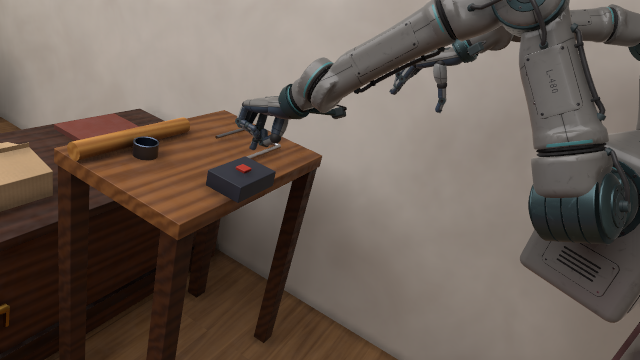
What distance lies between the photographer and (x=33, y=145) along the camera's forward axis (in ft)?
5.073

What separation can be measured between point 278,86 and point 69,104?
133.5cm

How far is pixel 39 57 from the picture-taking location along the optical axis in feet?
7.825

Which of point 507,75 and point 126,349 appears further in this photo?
point 126,349

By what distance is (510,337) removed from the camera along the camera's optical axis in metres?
1.537

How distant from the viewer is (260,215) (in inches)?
76.21

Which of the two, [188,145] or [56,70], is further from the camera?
[56,70]

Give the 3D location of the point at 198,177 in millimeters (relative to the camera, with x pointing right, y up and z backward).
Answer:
(-294, 6, -1093)

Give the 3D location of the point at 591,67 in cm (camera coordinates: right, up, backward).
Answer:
(72.8, 30.2, -121.1)

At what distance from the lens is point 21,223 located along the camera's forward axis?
118.8 cm

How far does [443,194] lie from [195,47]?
1.150 metres

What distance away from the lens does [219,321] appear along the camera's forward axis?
1739mm

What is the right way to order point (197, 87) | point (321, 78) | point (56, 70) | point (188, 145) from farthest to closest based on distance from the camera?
point (56, 70) → point (197, 87) → point (188, 145) → point (321, 78)

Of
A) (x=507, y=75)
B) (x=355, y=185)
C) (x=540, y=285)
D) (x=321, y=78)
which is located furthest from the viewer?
(x=355, y=185)

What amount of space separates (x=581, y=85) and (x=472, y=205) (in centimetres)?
93.3

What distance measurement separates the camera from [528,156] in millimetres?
1349

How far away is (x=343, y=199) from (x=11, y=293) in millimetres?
1068

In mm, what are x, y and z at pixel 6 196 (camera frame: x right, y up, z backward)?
(-836, -44, -1204)

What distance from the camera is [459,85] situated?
54.69 inches

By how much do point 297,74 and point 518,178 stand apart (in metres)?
0.835

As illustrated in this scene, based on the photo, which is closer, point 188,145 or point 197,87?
point 188,145

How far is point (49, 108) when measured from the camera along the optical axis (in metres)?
2.469
